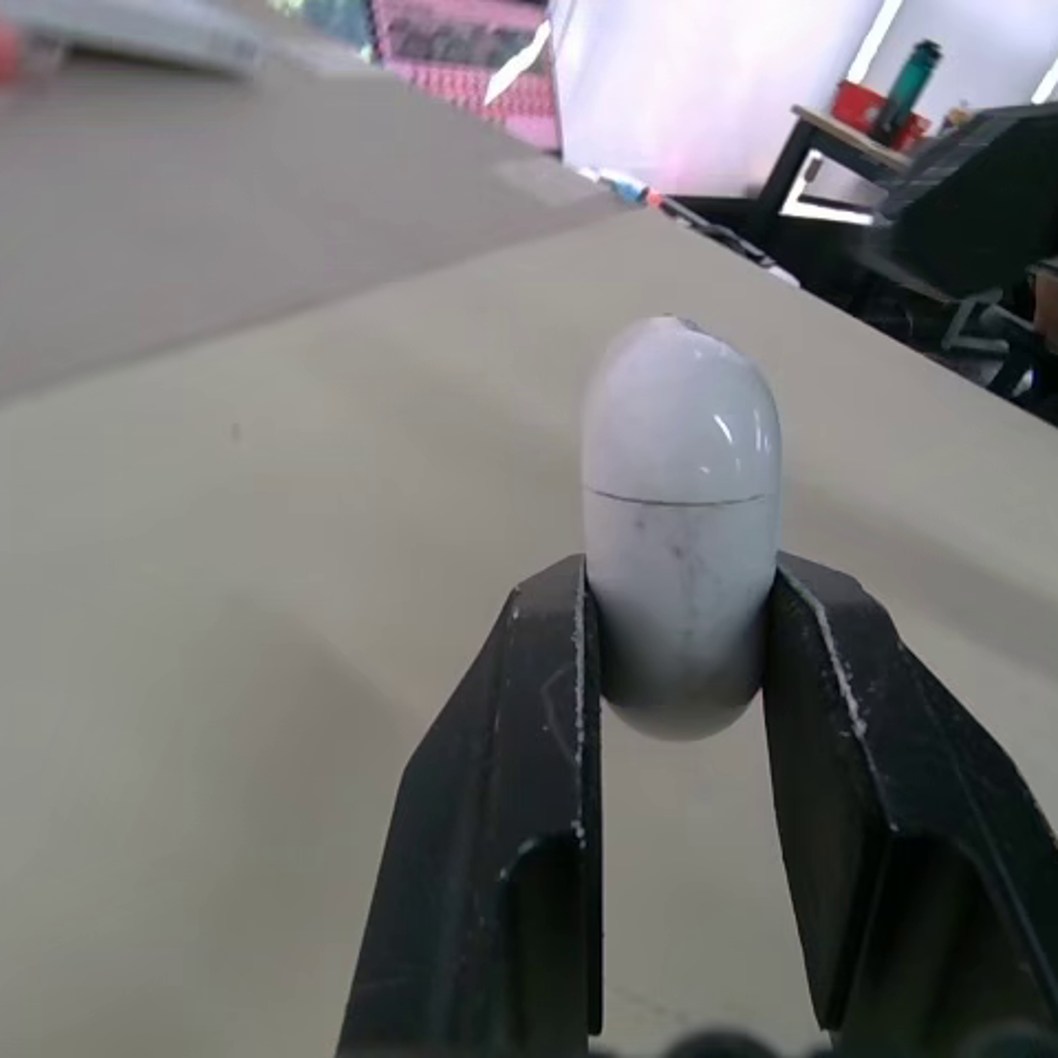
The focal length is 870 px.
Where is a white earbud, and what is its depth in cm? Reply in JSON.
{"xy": [682, 446], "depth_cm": 7.8}
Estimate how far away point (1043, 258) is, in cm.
15.7
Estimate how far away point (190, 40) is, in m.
0.448
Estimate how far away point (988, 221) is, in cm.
14.4
